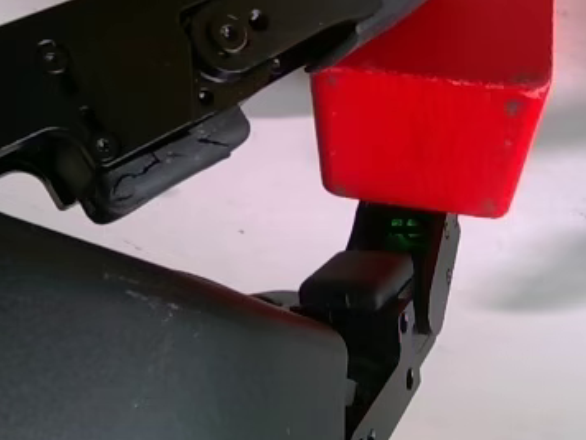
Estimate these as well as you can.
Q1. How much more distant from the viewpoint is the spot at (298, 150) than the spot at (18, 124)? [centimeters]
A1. About 16.1 centimeters.

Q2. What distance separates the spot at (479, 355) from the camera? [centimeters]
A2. About 36.0 centimeters.

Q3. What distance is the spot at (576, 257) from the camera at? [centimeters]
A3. About 25.3 centimeters.

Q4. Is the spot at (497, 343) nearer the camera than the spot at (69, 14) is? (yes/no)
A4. No.

